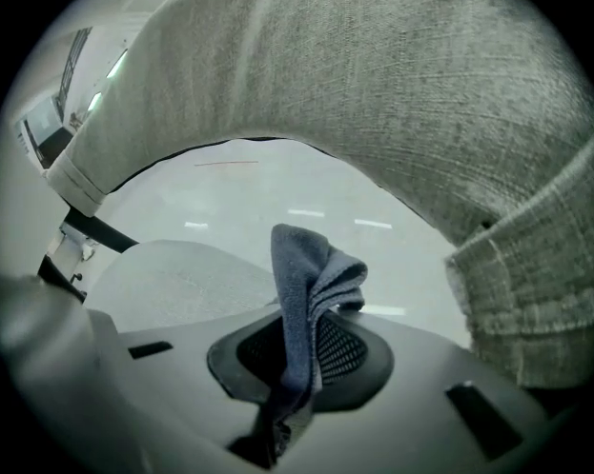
The nearer to the camera, of the point at (292, 230) and the point at (339, 140), is the point at (339, 140).
Seen from the camera, of the point at (376, 321) and the point at (331, 272) the further one is the point at (331, 272).
The vector from the point at (329, 330) to the point at (281, 116) has a length of 15.2cm.
By my estimate, the point at (281, 116) is 8.9cm from the camera.
Along the camera's viewing axis, the point at (329, 330) is 7.8cm out.
